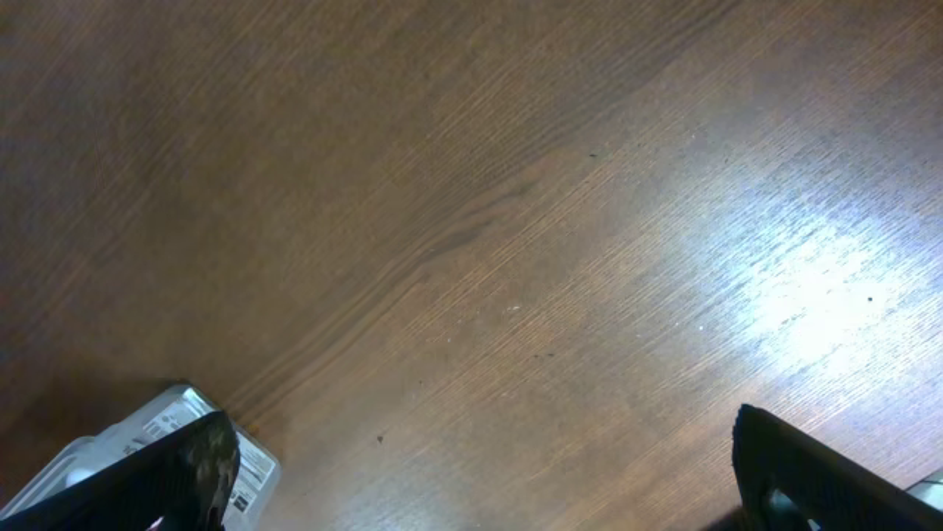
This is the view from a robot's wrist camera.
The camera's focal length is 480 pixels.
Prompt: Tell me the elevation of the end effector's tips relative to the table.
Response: 24.9 centimeters

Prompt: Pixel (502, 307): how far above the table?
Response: 0.0 centimeters

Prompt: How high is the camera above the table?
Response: 33.2 centimeters

